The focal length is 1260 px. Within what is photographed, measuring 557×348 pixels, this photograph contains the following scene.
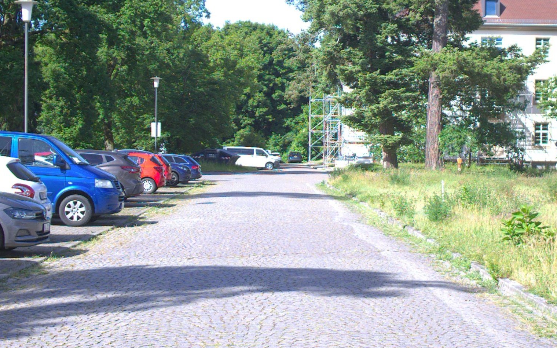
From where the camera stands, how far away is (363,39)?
70039 mm

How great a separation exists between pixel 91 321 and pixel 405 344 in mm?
2907

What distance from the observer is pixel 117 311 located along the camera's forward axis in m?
11.8

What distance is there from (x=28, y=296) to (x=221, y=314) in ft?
9.23

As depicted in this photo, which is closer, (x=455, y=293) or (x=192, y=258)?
(x=455, y=293)

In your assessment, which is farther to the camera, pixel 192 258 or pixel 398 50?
pixel 398 50

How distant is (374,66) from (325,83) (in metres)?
4.48

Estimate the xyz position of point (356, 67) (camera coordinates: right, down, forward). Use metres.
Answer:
(4.17, -5.64, 66.87)

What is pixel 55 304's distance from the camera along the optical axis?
41.0 feet

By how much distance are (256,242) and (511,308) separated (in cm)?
786

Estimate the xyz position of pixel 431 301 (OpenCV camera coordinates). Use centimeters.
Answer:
(157, 130, 1282)

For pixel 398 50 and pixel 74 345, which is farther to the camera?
pixel 398 50

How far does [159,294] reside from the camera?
1312cm

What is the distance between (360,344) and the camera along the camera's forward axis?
9861 mm

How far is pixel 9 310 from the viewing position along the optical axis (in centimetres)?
1217

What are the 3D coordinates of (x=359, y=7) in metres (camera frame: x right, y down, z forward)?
(4.15, -8.54, 64.66)

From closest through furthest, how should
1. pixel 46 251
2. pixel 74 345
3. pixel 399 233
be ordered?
pixel 74 345, pixel 46 251, pixel 399 233

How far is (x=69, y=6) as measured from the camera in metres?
71.6

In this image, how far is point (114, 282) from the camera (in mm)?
14639

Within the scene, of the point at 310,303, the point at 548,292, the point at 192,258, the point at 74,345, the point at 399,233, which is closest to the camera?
the point at 74,345

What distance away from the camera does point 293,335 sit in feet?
33.3

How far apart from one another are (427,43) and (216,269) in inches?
2331

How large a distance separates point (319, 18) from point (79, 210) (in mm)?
44143
